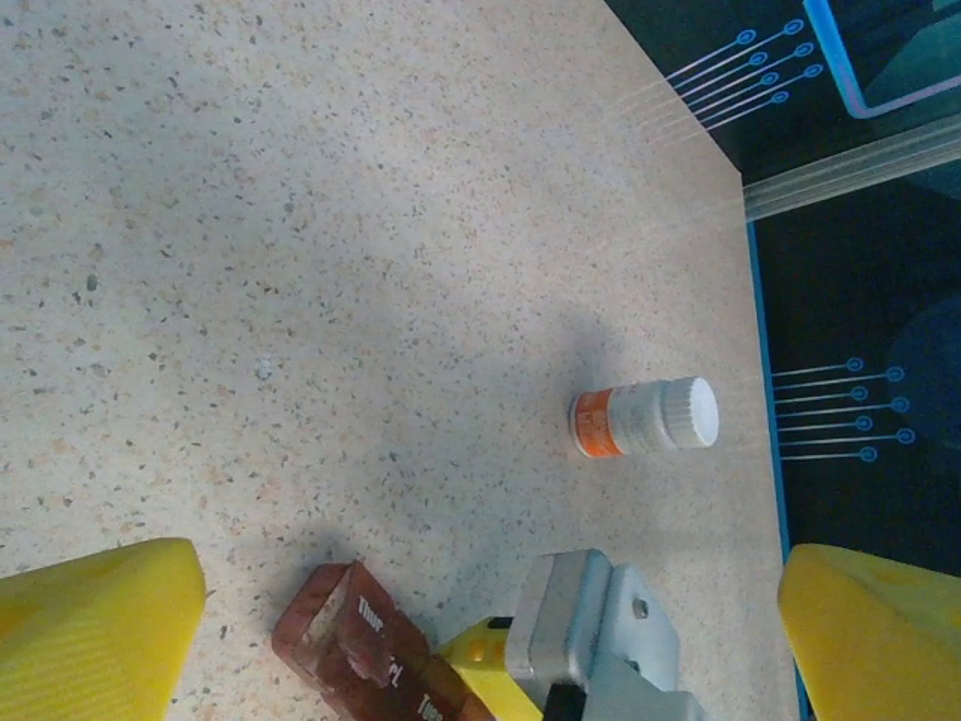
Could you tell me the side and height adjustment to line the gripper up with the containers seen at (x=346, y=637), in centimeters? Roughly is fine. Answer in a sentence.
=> The offset is 5 centimetres to the left and 11 centimetres down.
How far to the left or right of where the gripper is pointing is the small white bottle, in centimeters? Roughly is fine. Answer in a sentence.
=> I'd say 9 centimetres to the right.
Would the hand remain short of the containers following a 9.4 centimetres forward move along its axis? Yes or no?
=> no
